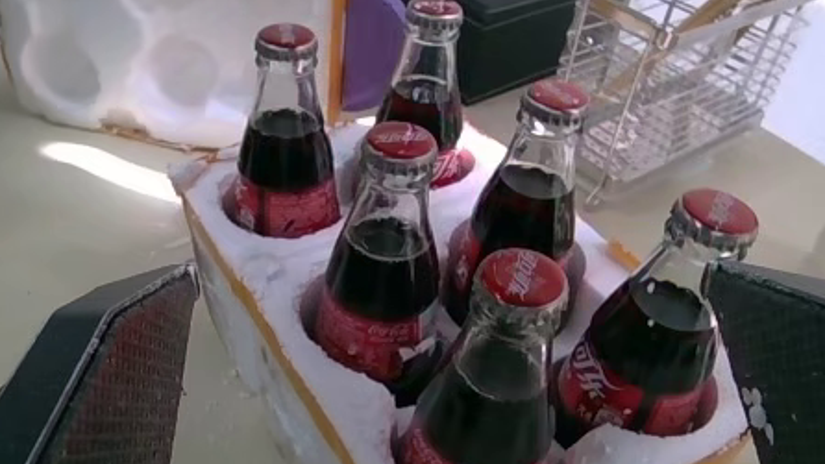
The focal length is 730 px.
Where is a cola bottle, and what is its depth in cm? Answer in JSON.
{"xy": [639, 366], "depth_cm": 27.3}
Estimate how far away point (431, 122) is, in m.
0.391
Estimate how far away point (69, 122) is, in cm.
56.3
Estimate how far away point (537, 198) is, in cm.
31.8
